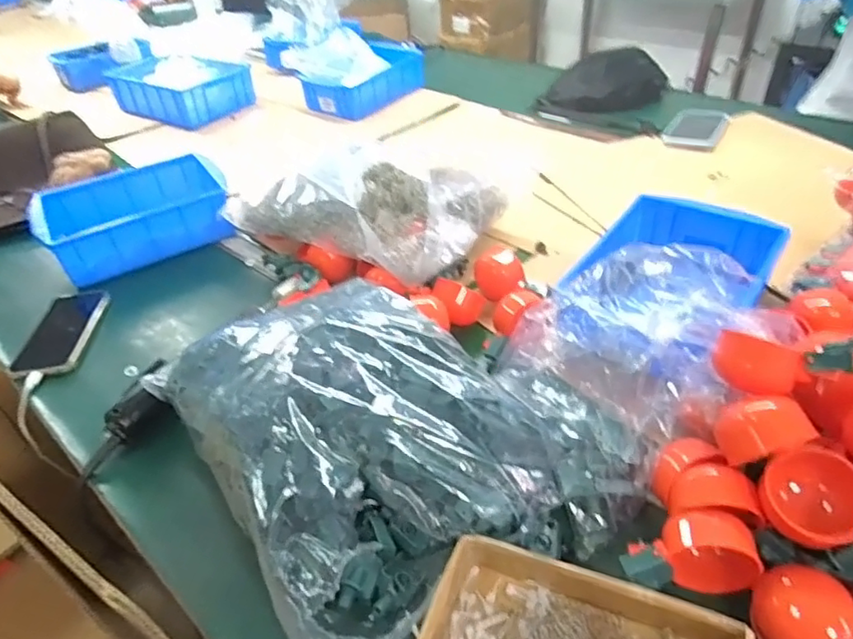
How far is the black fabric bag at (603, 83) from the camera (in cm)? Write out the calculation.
Endpoints: (538, 99), (668, 79)
Real size: about 27.2 cm
Size in the image = sqrt((668 - 538)^2 + (99 - 79)^2) = 132 px
Focal length: about 580 px
Depth = focal length * real size / size in the image = 580 * 27.2 / 132 = 119.5 cm
